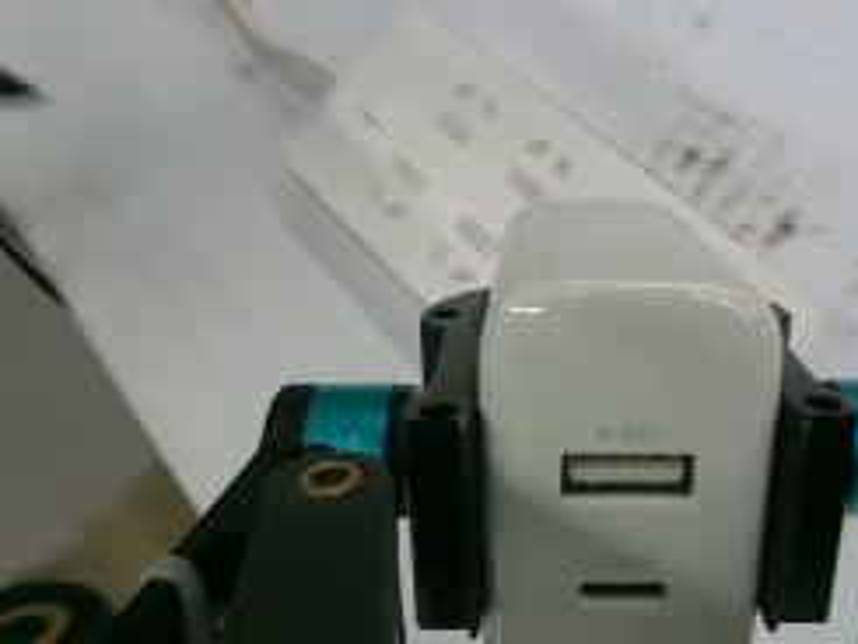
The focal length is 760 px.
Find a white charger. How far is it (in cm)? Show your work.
Location: (628, 362)
Opposite edges: (488, 456), (768, 456)
Size in the image = 768 - 488 = 280 px
Real size: about 2.9 cm
Distance from the camera = focal length * real size / size in the image = 760 * 2.9 / 280 = 7.9 cm
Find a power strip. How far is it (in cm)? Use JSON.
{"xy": [432, 145], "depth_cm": 29.6}
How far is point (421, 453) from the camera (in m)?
0.076
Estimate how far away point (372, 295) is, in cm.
31.9
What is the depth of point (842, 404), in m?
0.079
